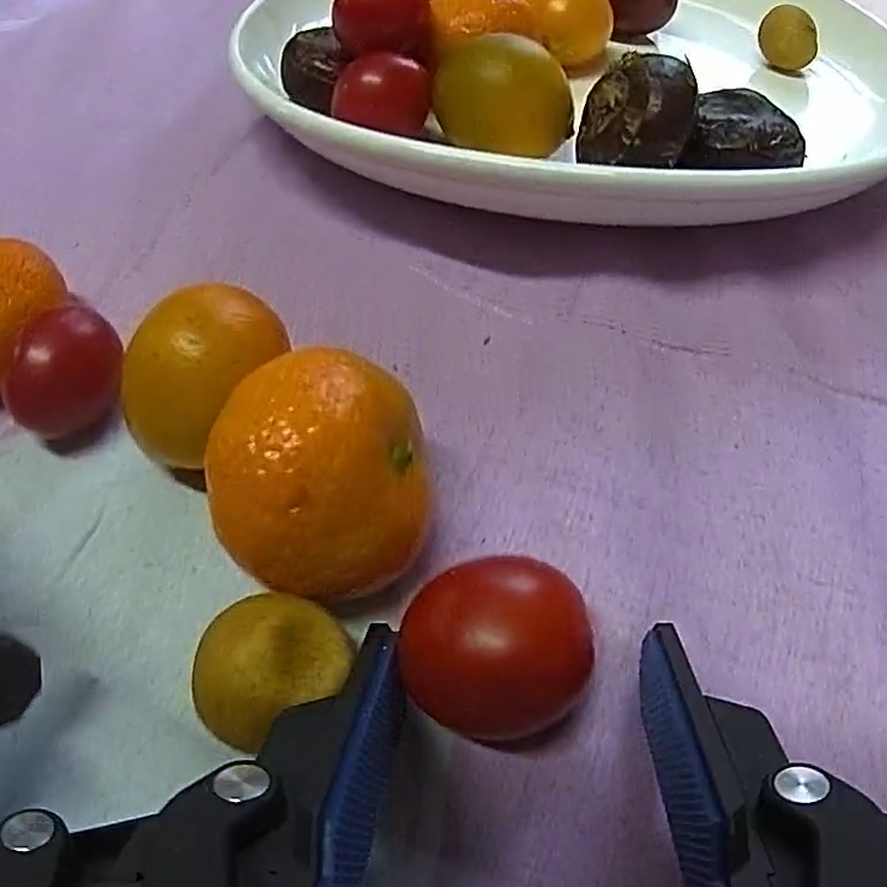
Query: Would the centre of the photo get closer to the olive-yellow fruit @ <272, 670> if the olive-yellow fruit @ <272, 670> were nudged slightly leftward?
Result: No.
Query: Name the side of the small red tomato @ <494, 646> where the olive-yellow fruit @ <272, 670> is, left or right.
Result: Left.
